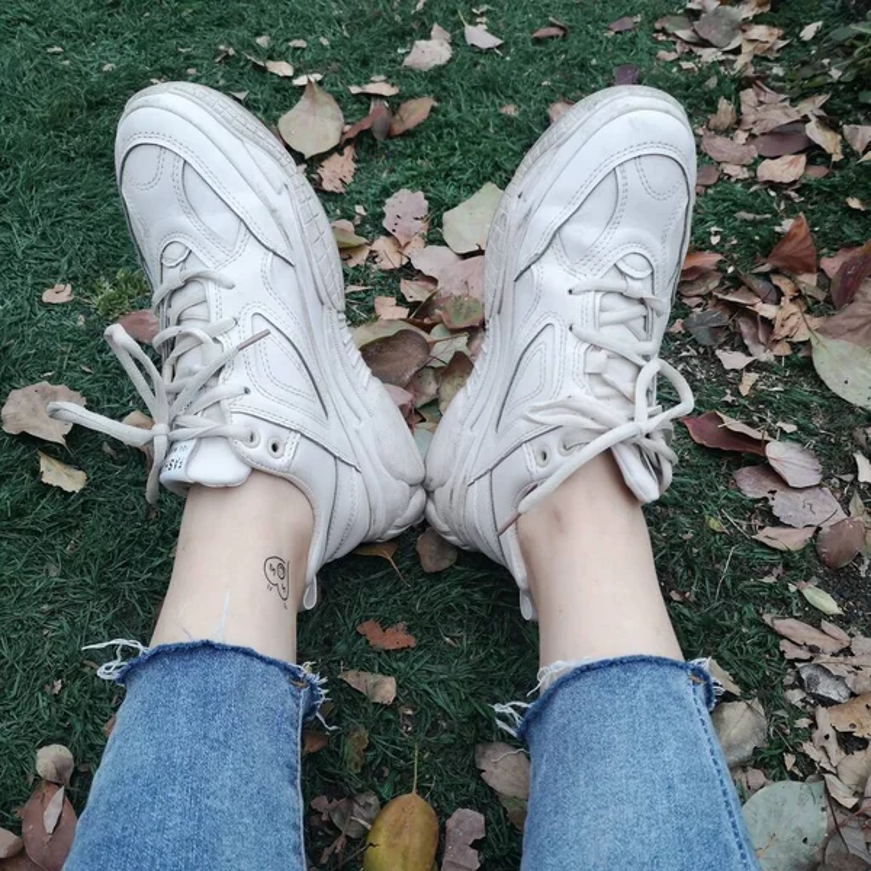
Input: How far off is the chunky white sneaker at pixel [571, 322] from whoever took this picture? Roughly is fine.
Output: 56 centimeters.
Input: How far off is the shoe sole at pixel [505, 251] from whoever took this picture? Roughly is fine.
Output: 59 centimeters.
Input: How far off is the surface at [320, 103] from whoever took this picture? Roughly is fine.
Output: 70 centimeters.
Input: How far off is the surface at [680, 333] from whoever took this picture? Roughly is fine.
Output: 64 centimeters.
